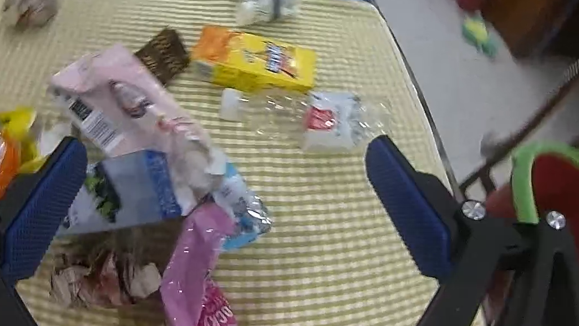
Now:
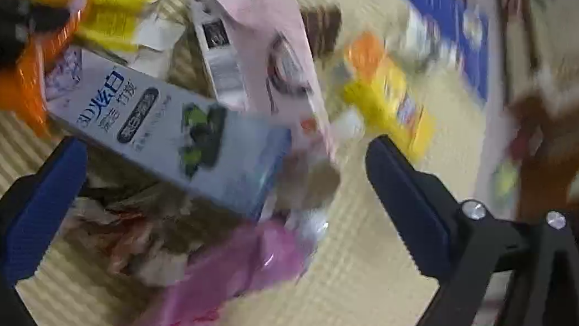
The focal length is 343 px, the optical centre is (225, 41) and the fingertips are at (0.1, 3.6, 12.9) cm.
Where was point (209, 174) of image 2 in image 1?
[123, 211]
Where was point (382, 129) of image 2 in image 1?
[264, 88]
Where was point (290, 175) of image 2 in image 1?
[177, 166]
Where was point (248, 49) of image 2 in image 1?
[104, 104]
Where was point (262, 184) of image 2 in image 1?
[155, 194]
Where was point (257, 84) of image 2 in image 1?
[123, 122]
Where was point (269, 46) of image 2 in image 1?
[111, 93]
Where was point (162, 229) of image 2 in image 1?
[128, 256]
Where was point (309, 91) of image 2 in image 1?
[149, 104]
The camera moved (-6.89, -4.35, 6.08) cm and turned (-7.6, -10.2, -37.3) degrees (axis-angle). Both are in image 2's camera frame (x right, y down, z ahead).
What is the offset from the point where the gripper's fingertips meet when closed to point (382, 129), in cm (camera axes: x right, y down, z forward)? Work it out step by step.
Match in image 1: (264, 88)
Lens distortion: too large to triangulate
Depth by eye ≈ 29.1 cm
Right of the camera ≈ 14.7 cm
Down from the camera ≈ 8.2 cm
From the fingertips = (right, down, depth) − fingertips = (14.7, 8.2, 29.1) − (0.1, 3.6, 12.9) = (14.6, 4.6, 16.2) cm
Between the fingers? no
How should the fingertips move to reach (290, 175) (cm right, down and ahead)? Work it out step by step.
Match in image 1: (177, 166)
Lens distortion: too large to triangulate
Depth by eye ≈ 18.5 cm
Right of the camera ≈ 3.8 cm
Down from the camera ≈ 7.7 cm
From the fingertips = (right, down, depth) − fingertips = (3.8, 7.7, 18.5) − (0.1, 3.6, 12.9) = (3.7, 4.1, 5.6) cm
Between the fingers? no
